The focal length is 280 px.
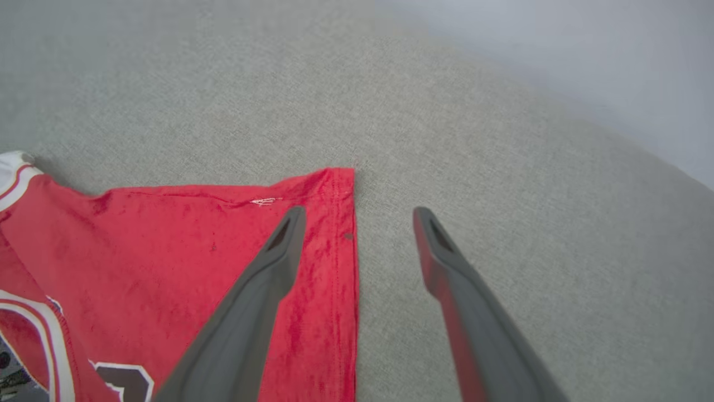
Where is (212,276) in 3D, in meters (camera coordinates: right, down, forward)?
(-0.112, 0.063, 0.213)

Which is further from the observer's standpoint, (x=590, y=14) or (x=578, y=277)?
(x=590, y=14)

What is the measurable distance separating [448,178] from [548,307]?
13.0cm

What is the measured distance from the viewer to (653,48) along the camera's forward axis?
321 mm

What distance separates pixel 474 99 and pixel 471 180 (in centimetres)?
9.5

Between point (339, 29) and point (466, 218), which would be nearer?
point (466, 218)

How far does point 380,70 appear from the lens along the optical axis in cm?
28.8

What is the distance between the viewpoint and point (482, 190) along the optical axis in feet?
0.791

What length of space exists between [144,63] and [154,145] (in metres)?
0.108

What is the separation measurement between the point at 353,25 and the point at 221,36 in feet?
0.489

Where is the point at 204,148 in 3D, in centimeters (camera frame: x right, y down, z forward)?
(-13.9, -4.5, 25.0)

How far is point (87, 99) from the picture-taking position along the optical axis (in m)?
0.270

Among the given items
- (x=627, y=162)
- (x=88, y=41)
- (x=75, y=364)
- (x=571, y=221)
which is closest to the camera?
(x=75, y=364)

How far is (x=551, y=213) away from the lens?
0.237 metres

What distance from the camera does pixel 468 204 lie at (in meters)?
0.236

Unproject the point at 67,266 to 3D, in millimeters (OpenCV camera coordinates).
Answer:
(-228, 56, 206)

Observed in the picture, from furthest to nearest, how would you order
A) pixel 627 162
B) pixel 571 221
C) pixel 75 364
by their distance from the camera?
pixel 627 162
pixel 571 221
pixel 75 364

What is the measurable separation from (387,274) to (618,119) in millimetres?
475

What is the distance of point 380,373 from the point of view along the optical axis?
196mm

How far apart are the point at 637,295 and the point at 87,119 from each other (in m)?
0.535

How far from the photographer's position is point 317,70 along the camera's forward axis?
11.20 inches

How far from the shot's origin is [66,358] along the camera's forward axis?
0.185m

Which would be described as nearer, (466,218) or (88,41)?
(466,218)
